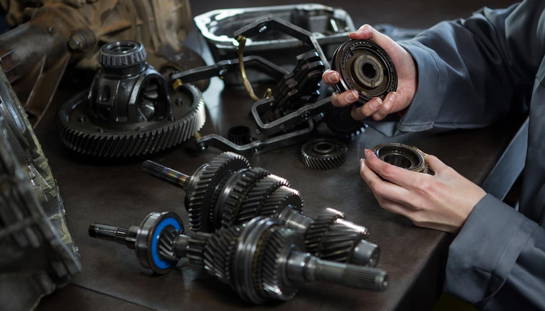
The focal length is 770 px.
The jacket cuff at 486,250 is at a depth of 97 centimeters.
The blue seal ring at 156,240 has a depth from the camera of 94 centimeters.
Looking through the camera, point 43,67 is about 131 centimeters away.
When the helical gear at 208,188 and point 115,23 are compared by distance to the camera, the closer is the helical gear at 208,188.
